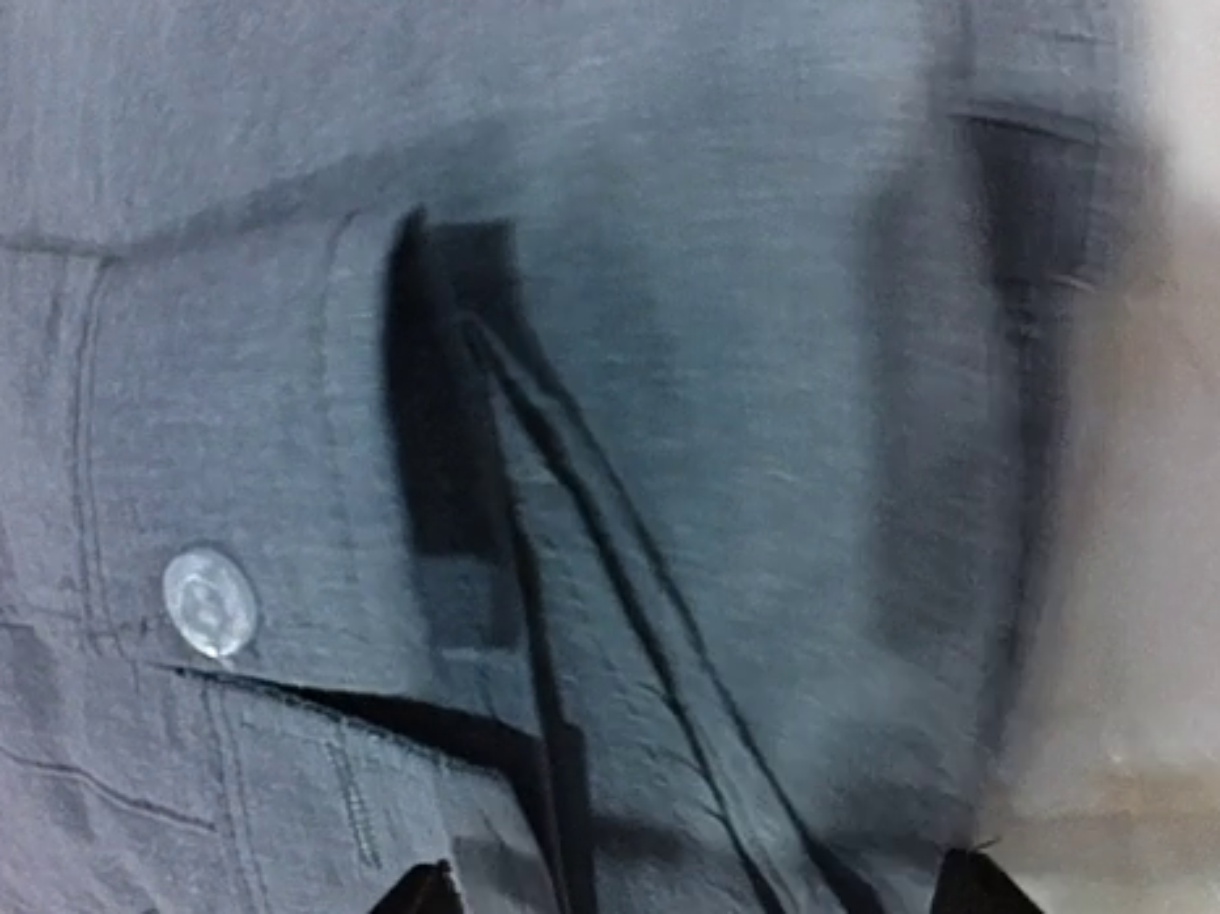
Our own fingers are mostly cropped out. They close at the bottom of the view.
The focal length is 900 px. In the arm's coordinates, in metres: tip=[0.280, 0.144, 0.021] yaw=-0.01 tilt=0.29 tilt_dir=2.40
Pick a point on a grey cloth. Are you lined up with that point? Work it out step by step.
Grey cloth: at (168, 66)
Going straight down, the gripper lands at: (711, 869)
Gap right in the image ≈ -0.069 m
Gap up in the image ≈ 0.099 m
Image right, in the arm's axes = (cos(yaw), sin(yaw)) = (cos(-0.01), sin(-0.01)) = (1.000, -0.010)
Image up, in the arm's axes = (-sin(yaw), cos(yaw)) = (0.010, 1.000)
Move = gap right × image right + gap up × image up = -0.069 × (1.000, -0.010) + 0.099 × (0.010, 1.000) = (-0.068, 0.100) m
New position = tip + move = (0.280, 0.144) + (-0.068, 0.100) = (0.212, 0.244) m
Distance to move = √((-0.068)² + 0.100²) = 0.121 m
Lined up (within 0.02 m)? 0.121 ≥ 0.02, so no
